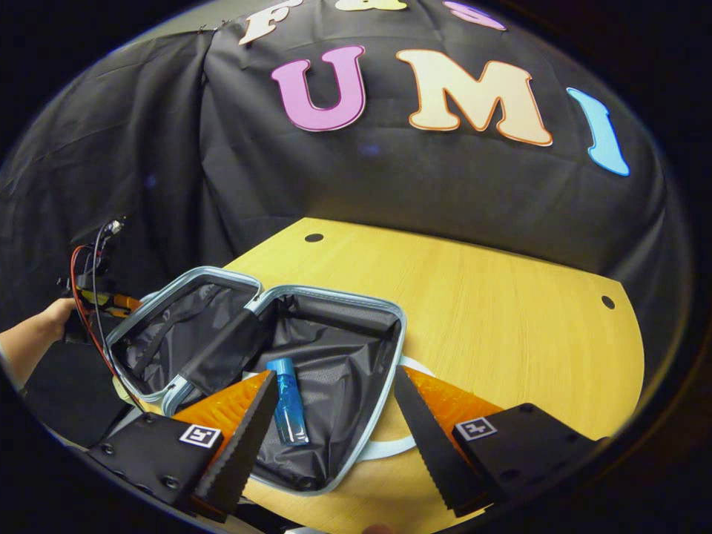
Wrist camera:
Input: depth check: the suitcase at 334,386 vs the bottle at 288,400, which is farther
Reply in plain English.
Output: Of the suitcase at 334,386 and the bottle at 288,400, the one sitting further away is the suitcase.
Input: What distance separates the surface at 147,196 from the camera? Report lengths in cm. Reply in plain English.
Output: The camera sees the surface at 147,196 at a depth of 55.6 centimeters.
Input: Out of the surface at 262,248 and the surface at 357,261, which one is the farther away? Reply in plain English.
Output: Seen from the camera, of the surface at 262,248 and the surface at 357,261 the further one is the surface at 262,248.
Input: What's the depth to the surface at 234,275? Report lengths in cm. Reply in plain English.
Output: Looking through the camera, the surface at 234,275 is about 44.1 centimeters away.
